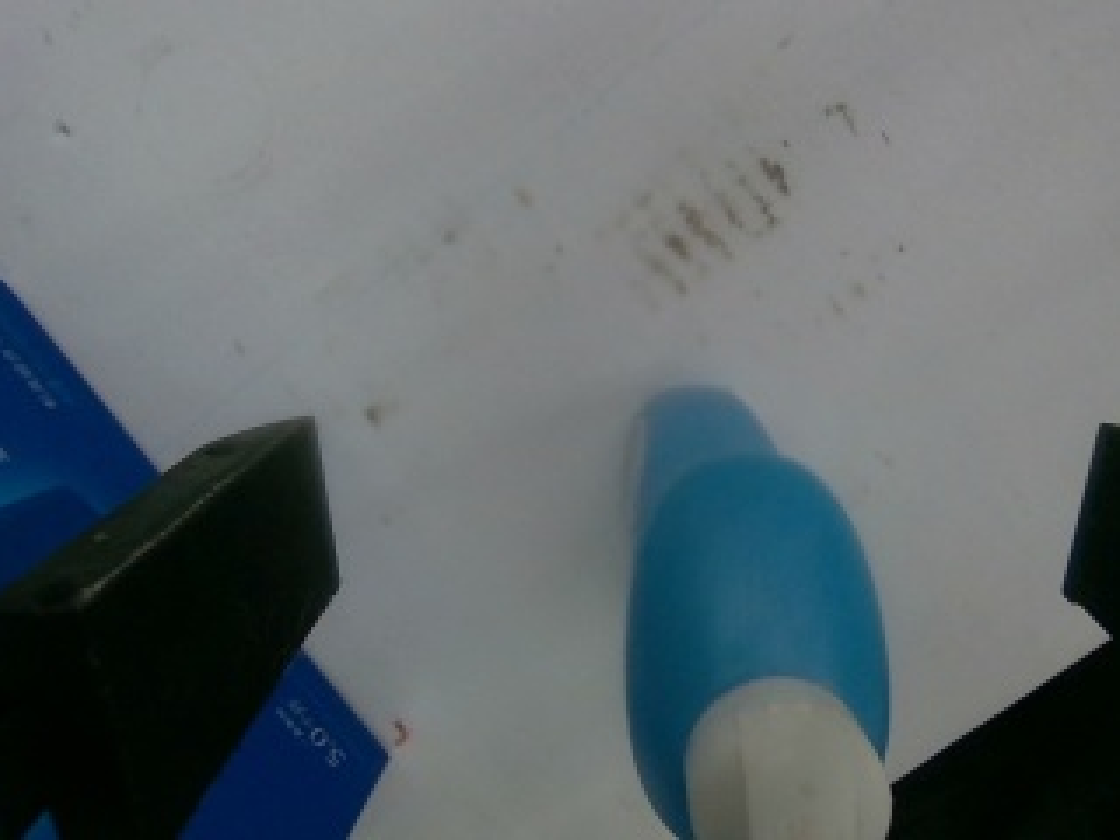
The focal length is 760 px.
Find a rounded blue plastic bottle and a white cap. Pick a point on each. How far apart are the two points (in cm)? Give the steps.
Rounded blue plastic bottle: pixel (761, 691), depth ≈ 12.7 cm
White cap: pixel (785, 771), depth ≈ 11.7 cm
Offset across the image ≈ 0.9 cm
Depth offset = 12.7 − 11.7 = 1.0 cm
Straight-line distance = √(offset across the image² + depth offset²) = √(0.9² + 1.0²) = 1.3 cm
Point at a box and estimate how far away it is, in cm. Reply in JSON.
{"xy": [12, 460], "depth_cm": 24.0}
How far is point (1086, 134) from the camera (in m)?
0.284
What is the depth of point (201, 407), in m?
0.297
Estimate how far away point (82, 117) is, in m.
0.281
